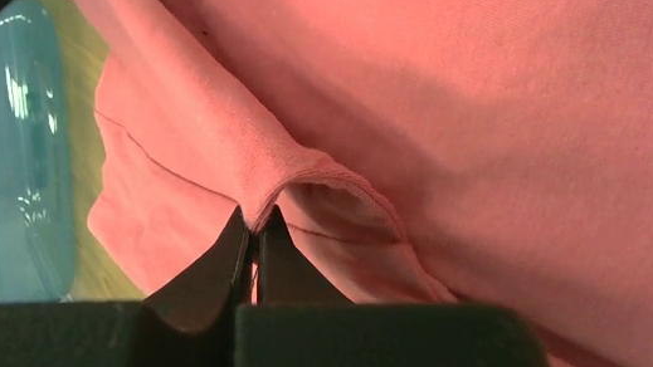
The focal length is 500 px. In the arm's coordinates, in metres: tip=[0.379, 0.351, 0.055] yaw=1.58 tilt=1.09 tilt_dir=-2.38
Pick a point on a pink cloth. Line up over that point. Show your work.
Pink cloth: at (414, 49)
Where the gripper would land: (301, 204)
Offset right in the image: about 0.033 m
Offset up in the image: about 0.048 m
Image right, in the arm's axes = (cos(yaw), sin(yaw)) = (cos(1.58), sin(1.58)) = (-0.009, 1.000)
Image up, in the arm's axes = (-sin(yaw), cos(yaw)) = (-1.000, -0.009)
Move = offset right * image right + offset up * image up = 0.033 * (-0.009, 1.000) + 0.048 * (-1.000, -0.009) = (-0.048, 0.033) m
Goal = tip + move = (0.379, 0.351) + (-0.048, 0.033) = (0.331, 0.384) m
Length of the move = sqrt((-0.048)^2 + 0.033^2) = 0.058 m
Lined up to begin with (within 0.02 m)? 0.058 >= 0.02, so no
